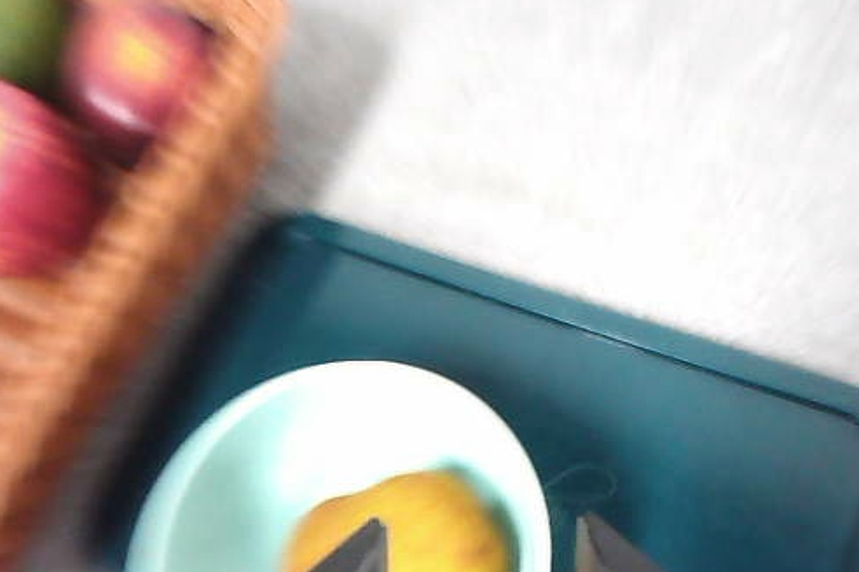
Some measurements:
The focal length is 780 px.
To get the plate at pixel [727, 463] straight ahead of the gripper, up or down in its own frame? down
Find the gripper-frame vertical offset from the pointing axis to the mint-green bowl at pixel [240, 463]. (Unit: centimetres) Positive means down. 5.3
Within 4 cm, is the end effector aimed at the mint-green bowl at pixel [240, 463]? no
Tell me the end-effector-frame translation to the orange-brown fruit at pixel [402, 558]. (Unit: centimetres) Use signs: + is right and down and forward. [-2.3, 6.9, 9.2]
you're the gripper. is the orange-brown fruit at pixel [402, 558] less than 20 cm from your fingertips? yes
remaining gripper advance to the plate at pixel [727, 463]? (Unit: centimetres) 13.2
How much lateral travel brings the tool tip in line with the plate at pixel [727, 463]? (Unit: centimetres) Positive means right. 8.4
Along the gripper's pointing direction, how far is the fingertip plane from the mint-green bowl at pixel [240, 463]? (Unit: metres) 0.121
